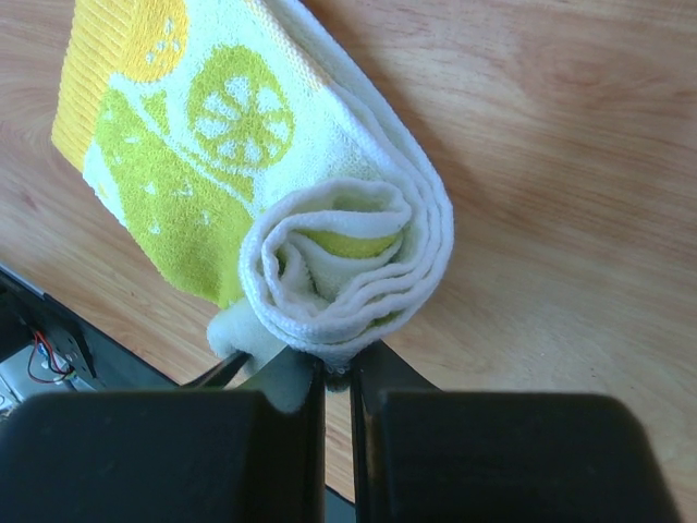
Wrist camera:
### Estimate the true distance between the spot at pixel (75, 234) and the spot at pixel (62, 109). Answer in a sentence.
They're about 13.6 cm apart.

### Could you estimate how far the spot at pixel (109, 179) is from the camera? Tell me briefly.
Around 15.7 cm.

### which of the spot at pixel (432, 192) and the spot at pixel (62, 109) does the camera see from farther away
Answer in a sentence.
The spot at pixel (62, 109) is further away.

### In this picture, how far from the camera is the spot at pixel (551, 356)? Answer in a sentence.
That's 12.9 cm.

### Say whether the spot at pixel (419, 242) sits closer to the lens than the spot at pixel (631, 20) does. Write 1 for yes and 0 for no.
0

### In this picture, how far from the camera is the spot at pixel (75, 234)? Tell me briefly.
Depth: 27.3 cm.

### How far does the spot at pixel (631, 20) sit from the spot at pixel (432, 192)? Tell me briefly.
Roughly 5.2 cm.

